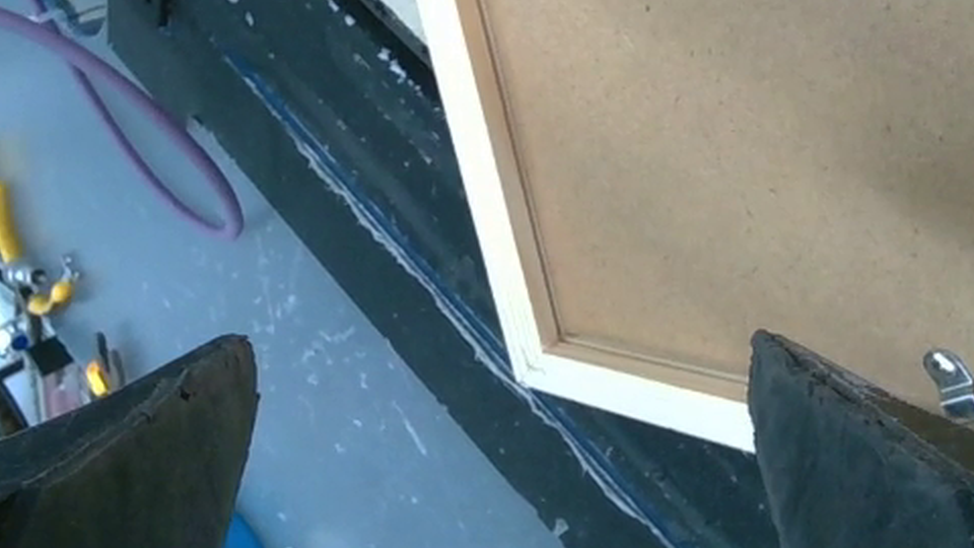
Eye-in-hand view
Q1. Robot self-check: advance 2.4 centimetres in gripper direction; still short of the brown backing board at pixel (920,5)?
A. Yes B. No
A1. A.

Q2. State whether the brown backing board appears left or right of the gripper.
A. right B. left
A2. A.

